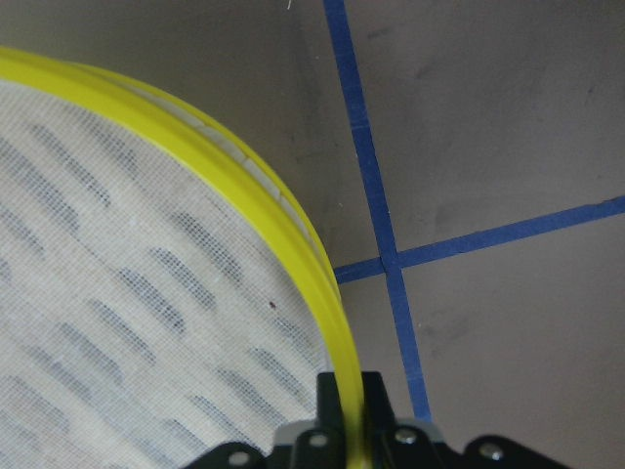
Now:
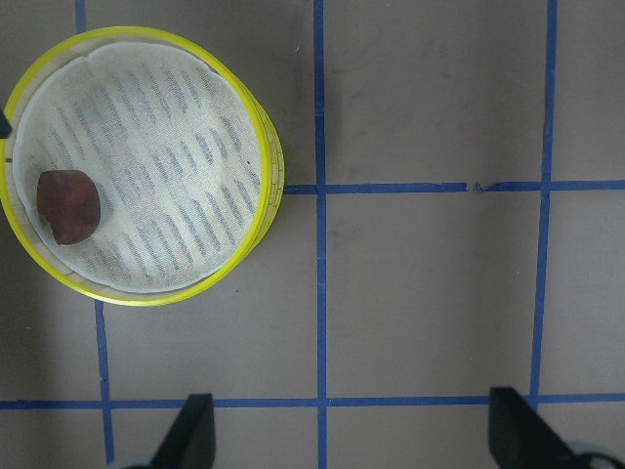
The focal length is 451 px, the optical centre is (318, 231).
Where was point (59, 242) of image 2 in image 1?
out of view
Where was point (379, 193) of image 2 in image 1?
[498, 245]
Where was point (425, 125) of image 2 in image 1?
[564, 100]
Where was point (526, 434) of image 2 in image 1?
on the gripper
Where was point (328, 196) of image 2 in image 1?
[406, 272]
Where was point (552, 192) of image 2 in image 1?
out of view
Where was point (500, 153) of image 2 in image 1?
out of view
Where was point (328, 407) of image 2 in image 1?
out of view
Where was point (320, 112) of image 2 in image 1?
[361, 122]
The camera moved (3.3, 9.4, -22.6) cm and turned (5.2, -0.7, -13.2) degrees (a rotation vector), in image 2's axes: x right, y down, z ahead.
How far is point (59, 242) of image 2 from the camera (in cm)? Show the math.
Match in image 1: out of view, so can't triangulate
Depth ≈ 37.7 cm
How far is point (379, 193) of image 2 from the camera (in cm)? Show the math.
Match in image 1: (498, 245)
Lens distortion: small
Without the rotation = (498, 245) rotated by (-5.2, 0.7, 13.2) degrees = (494, 328)
Shift in y = 328 - 193 = 135 px
Pixels from centre = 328 - 231 = 97 px
Depth = (focal length · move down - pixels from centre · move ahead) / shift = (451 · 9.4 - 97 · (-22.6)) / 135 = (4239.4 - (-2192.2)) / 135 = 6431.6 / 135 = 47.6 cm
